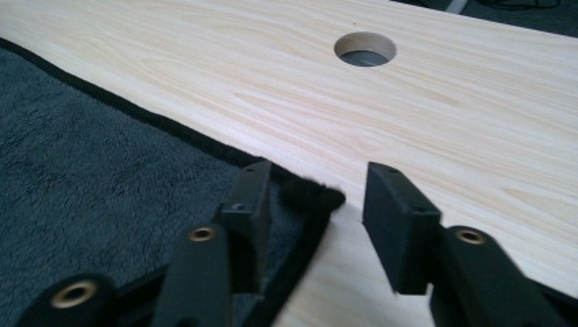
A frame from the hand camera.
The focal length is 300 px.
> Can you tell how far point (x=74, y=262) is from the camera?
Looks like 14.8 cm.
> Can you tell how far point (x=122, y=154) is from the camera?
Looks like 18.8 cm.
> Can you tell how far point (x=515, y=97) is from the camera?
Looks like 19.7 cm.
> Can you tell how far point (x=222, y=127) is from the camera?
Looks like 19.9 cm.
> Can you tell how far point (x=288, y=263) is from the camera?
Looks like 14.2 cm.
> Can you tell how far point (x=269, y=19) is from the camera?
Looks like 27.6 cm.
